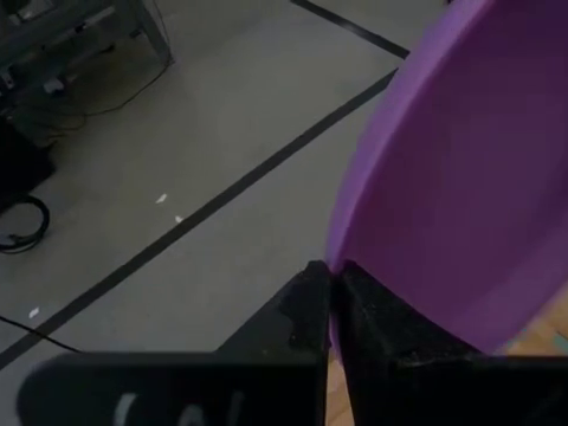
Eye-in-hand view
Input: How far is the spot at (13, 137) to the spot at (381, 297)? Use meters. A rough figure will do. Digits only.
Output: 2.32
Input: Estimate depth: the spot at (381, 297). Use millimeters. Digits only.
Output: 80
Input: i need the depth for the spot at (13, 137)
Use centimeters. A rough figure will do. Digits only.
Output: 193
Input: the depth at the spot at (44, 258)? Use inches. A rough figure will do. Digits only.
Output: 72
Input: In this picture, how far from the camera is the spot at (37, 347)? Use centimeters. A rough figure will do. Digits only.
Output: 157
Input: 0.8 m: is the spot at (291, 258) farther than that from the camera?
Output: Yes.
